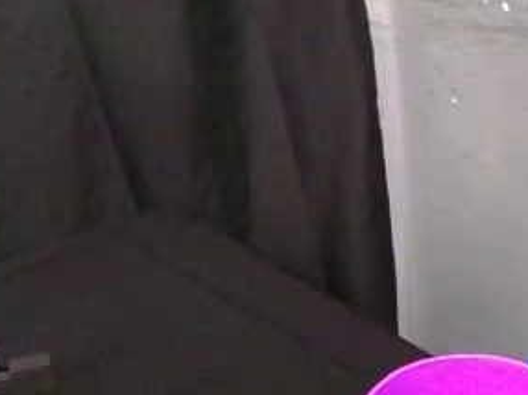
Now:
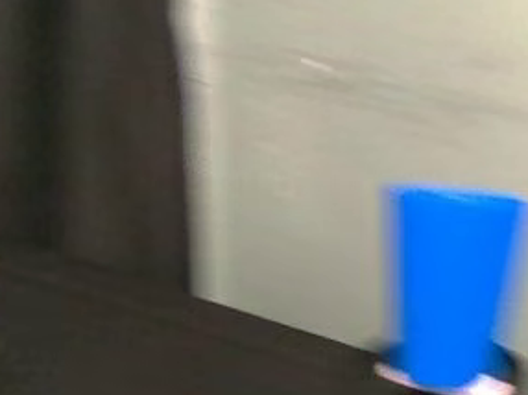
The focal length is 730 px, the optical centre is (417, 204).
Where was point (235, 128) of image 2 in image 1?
[421, 78]
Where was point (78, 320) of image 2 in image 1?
[238, 345]
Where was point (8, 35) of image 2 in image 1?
[176, 4]
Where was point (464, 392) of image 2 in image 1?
out of view
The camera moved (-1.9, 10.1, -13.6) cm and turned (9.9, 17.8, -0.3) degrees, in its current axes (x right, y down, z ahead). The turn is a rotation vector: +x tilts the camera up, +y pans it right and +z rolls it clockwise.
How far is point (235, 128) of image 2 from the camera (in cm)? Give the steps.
In image 1: (421, 78)
Lens distortion: small
Without the rotation = (421, 78) rotated by (-9.9, -17.8, 0.3) degrees = (189, 203)
Shift in y = 203 - 128 = 75 px
Pixels from centre = 203 - 204 = -1 px
Depth = (focal length * move down - pixels from centre * move ahead) / shift = (730 * 10.1 - (-1) * (-13.6)) / 75 = (7373 - 13.6) / 75 = 7359.4 / 75 = 98.1 cm
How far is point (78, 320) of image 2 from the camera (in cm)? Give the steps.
In image 1: (238, 345)
Lens distortion: small
Without the rotation = (238, 345) rotated by (-9.9, -17.8, 0.3) degrees = (-53, 513)
Shift in y = 513 - 320 = 193 px
Pixels from centre = 513 - 204 = 309 px
Depth = (focal length * move down - pixels from centre * move ahead) / shift = (730 * 10.1 - 309 * (-13.6)) / 193 = (7373 - (-4202.4)) / 193 = 11575.4 / 193 = 60.0 cm
